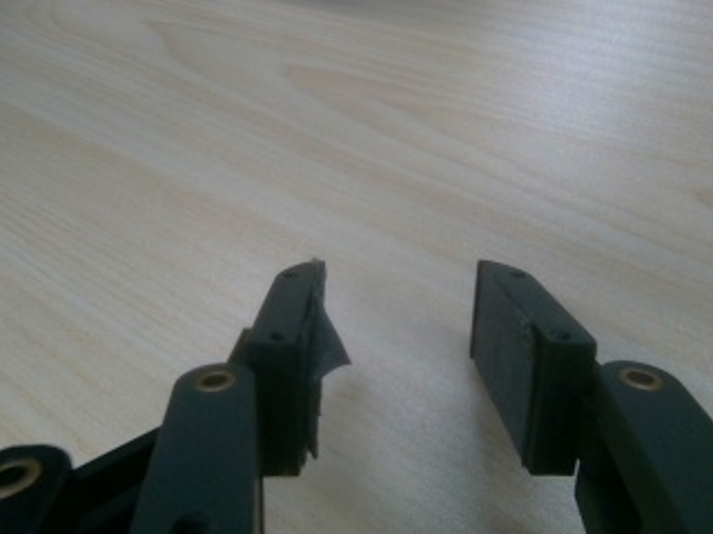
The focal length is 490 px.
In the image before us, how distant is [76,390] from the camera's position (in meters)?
0.131

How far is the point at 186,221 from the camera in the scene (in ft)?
0.515

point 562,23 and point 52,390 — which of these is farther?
point 562,23

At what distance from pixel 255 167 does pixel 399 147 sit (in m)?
0.050

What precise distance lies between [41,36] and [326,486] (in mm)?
249

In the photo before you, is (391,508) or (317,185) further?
(317,185)

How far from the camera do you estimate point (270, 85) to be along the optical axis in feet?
0.613

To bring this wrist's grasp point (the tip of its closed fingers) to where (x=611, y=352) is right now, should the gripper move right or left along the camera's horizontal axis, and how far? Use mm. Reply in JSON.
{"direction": "right", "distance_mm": 55}

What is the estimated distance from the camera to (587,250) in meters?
0.133

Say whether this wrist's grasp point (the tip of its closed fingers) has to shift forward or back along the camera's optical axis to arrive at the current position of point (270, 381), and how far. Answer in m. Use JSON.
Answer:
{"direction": "back", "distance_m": 0.038}

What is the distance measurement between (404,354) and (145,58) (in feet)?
0.578

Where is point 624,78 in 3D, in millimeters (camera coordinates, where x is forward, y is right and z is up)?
(164, 91, 64)

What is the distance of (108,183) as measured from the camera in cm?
17.1

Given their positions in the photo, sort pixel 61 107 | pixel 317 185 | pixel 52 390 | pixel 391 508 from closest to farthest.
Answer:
pixel 391 508 < pixel 52 390 < pixel 317 185 < pixel 61 107

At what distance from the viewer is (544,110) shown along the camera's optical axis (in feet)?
0.530

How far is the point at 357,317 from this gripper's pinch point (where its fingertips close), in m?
0.024

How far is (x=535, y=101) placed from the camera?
0.538 feet

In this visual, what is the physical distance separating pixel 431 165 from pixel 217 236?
0.235ft

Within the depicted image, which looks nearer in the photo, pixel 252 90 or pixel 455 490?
pixel 455 490

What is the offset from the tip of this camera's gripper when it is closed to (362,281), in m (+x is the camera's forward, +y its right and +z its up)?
(0.027, -0.007, 0.004)

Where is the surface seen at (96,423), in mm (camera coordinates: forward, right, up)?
(125, -68, -41)

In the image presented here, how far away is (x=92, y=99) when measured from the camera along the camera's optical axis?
0.200 meters

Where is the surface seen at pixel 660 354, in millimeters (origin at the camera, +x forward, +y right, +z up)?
(118, 75, -22)

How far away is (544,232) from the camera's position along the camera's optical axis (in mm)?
138

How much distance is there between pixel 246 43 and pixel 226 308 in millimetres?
127

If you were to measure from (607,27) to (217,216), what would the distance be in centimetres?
15.7

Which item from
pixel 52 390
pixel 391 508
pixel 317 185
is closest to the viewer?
pixel 391 508
